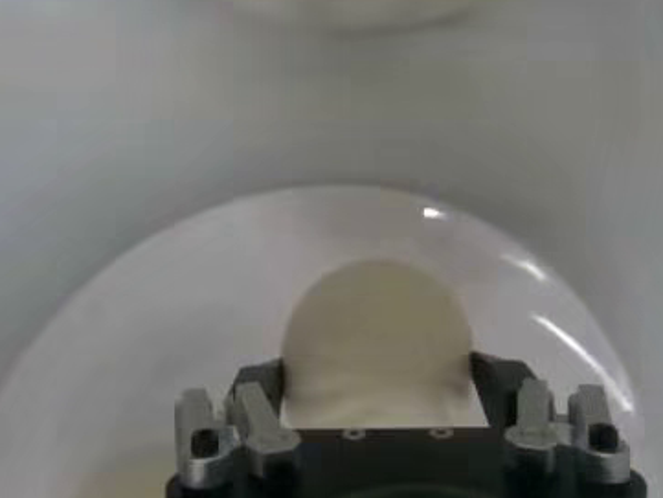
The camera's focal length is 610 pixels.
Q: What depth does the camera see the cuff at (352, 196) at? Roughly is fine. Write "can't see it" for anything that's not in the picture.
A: can't see it
Q: Do you see a plate anywhere?
A: Yes
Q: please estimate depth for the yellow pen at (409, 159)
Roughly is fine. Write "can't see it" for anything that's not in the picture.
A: can't see it
